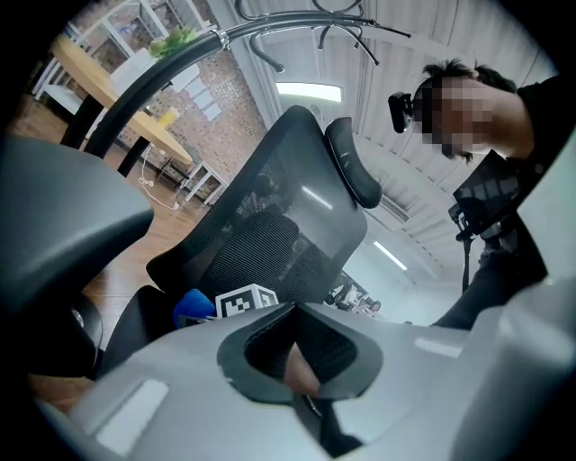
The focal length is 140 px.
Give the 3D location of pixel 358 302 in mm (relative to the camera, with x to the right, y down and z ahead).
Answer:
(1732, 1811, 3043)

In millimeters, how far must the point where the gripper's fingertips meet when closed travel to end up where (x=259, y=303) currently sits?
92

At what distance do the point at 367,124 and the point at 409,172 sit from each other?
0.990 meters

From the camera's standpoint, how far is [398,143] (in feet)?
4.918

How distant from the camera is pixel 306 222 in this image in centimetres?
33.9

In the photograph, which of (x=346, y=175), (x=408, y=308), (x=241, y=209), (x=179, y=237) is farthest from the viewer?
(x=408, y=308)

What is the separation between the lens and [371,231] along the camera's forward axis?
11.809 ft

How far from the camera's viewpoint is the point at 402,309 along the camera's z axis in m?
2.856

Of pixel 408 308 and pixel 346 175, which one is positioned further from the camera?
pixel 408 308

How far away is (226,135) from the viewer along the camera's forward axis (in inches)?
91.54

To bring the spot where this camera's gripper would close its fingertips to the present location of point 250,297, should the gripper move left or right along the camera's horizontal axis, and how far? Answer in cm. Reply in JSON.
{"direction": "left", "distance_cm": 6.5}

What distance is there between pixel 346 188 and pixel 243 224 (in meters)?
0.349

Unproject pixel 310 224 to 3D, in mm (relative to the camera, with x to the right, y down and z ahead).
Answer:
(52, -20, 348)

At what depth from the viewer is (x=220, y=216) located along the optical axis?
0.213 metres

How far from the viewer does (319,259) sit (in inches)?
15.36

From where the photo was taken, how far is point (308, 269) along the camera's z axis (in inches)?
14.56

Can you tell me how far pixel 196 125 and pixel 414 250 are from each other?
17.497 ft

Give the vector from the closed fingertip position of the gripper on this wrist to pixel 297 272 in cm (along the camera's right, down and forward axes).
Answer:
(0.9, 5.2, 24.0)

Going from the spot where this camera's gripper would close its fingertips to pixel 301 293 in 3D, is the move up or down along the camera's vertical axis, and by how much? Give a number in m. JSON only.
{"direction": "down", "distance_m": 0.126}

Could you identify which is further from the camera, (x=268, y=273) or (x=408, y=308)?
(x=408, y=308)

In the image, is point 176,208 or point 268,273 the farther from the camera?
point 176,208

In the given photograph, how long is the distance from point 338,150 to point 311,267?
0.359m

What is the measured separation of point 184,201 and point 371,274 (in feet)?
16.400

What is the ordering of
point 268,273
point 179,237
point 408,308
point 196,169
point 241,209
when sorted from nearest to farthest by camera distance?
point 241,209 → point 268,273 → point 179,237 → point 196,169 → point 408,308

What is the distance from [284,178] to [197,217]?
2.367 meters

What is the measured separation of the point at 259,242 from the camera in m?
0.271

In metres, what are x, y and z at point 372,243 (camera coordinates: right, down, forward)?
(2.467, 0.339, 3.767)
